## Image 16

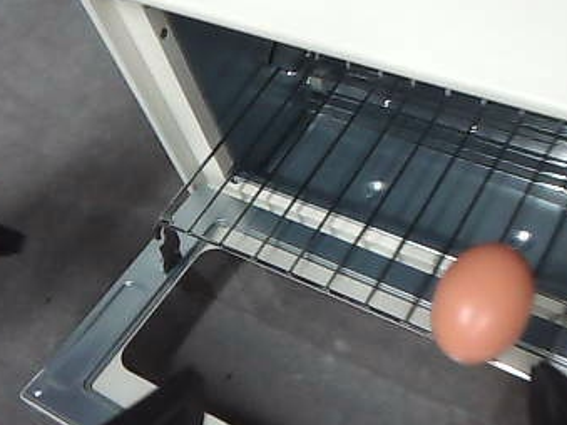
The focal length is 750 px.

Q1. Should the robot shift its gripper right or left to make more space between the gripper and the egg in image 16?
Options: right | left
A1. left

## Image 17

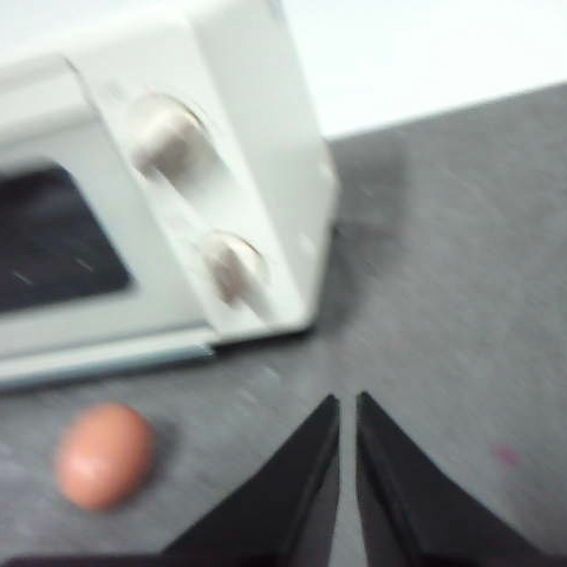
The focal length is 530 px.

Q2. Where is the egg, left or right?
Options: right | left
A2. left

